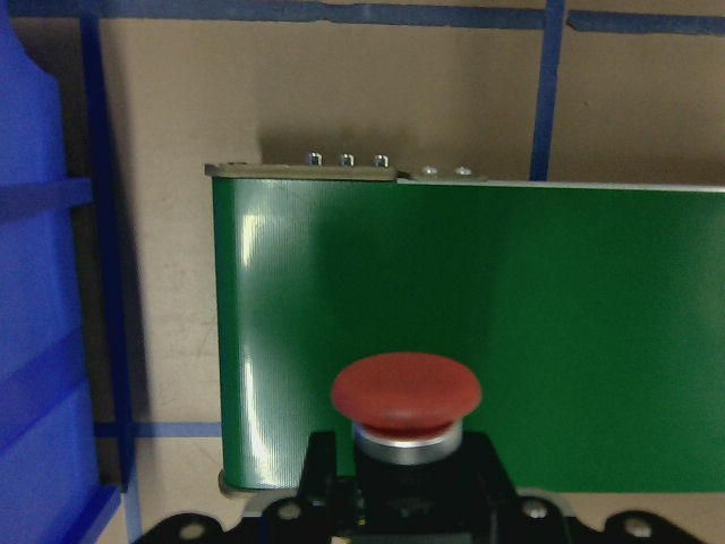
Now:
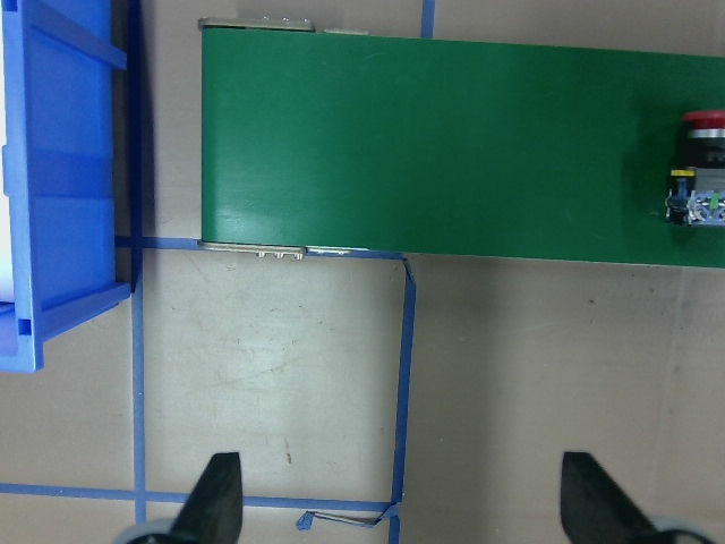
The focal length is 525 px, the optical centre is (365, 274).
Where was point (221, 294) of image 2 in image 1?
hidden
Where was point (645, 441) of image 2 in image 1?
out of view
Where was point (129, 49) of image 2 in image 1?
[94, 168]
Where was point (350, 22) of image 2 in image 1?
[430, 119]
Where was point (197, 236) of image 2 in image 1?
[211, 420]
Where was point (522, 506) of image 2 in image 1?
out of view
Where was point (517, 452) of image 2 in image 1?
out of view
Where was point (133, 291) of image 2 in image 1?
[125, 492]
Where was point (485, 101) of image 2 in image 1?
[665, 281]
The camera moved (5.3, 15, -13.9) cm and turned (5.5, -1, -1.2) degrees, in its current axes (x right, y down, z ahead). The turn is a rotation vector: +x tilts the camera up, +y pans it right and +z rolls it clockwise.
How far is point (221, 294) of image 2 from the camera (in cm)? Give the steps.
In image 1: hidden, so can't triangulate
Depth by eye ~ 46.0 cm
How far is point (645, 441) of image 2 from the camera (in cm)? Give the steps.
In image 1: out of view, so can't triangulate
Depth by eye ~ 48.2 cm
